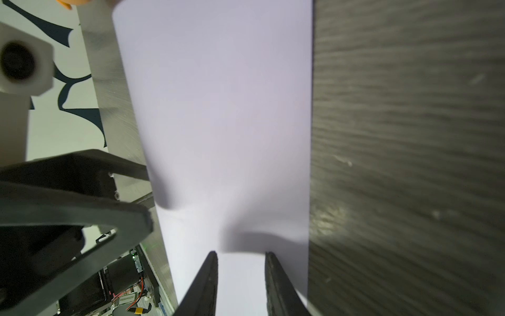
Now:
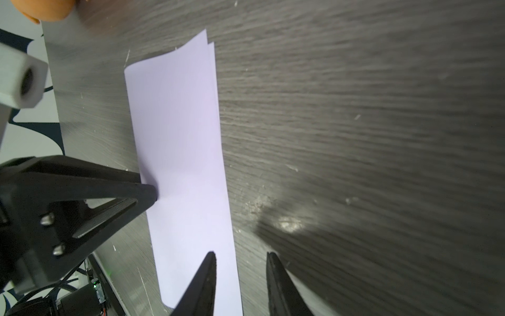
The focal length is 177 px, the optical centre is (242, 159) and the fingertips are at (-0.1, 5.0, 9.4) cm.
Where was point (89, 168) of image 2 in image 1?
[111, 161]
